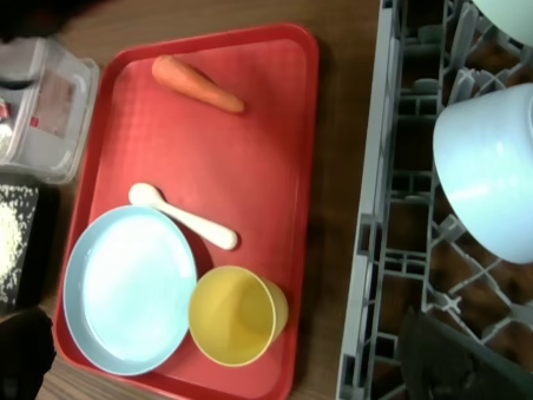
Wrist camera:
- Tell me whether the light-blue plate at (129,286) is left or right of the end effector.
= left
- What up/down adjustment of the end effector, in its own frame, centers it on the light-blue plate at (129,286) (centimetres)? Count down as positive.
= 22.1
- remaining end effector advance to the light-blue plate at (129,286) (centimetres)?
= 28.7
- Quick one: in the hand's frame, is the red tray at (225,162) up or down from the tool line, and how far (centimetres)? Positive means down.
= 8.3
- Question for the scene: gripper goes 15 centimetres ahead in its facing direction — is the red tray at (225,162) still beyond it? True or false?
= true
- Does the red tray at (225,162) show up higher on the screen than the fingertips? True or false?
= true
